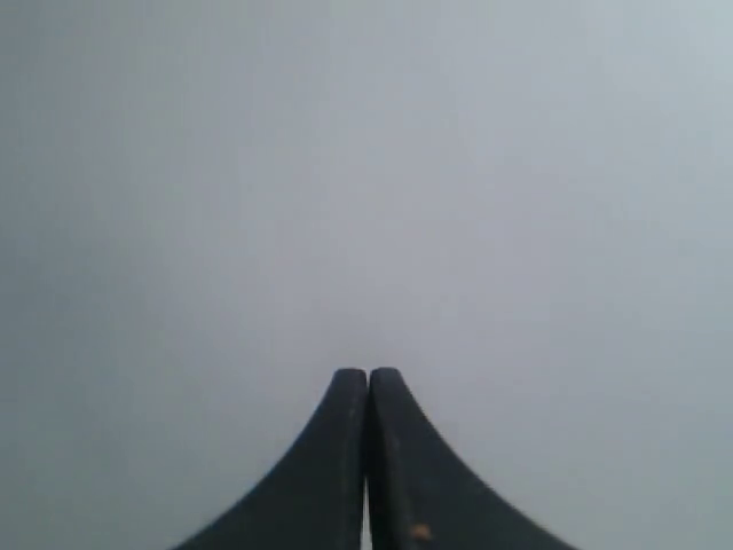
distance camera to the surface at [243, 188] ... 35.9 centimetres
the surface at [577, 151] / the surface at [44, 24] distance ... 34.2 centimetres
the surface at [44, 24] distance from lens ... 35.4 centimetres
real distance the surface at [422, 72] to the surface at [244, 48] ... 11.2 centimetres
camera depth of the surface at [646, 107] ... 35.3 centimetres
